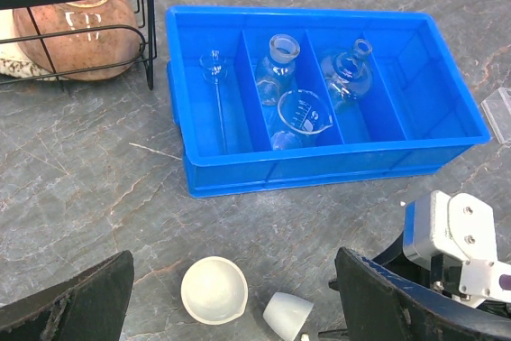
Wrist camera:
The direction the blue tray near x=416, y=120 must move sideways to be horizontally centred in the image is left.
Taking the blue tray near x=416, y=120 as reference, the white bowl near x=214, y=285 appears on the left side in the photo.
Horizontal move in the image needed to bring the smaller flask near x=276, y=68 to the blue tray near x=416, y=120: right.
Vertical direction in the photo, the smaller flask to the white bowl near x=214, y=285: down.
